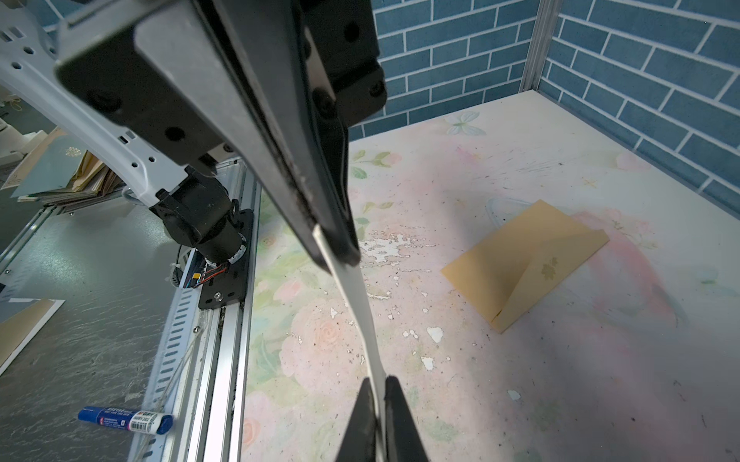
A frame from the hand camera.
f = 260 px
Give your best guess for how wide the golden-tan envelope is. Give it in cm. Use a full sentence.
Width-wise, the golden-tan envelope comes in at 11.1 cm.
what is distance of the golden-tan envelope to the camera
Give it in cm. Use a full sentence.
Seen from the camera, the golden-tan envelope lies at a depth of 37.8 cm.
